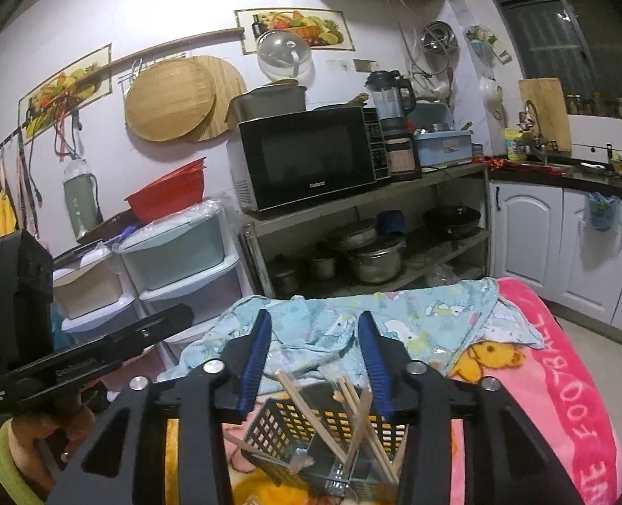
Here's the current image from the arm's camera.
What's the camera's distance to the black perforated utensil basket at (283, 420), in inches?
10.2in

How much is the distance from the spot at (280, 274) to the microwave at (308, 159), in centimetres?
46.5cm

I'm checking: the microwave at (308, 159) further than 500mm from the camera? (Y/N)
Y

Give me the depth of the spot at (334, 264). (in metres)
1.029m

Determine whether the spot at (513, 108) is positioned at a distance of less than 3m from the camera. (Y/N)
Y

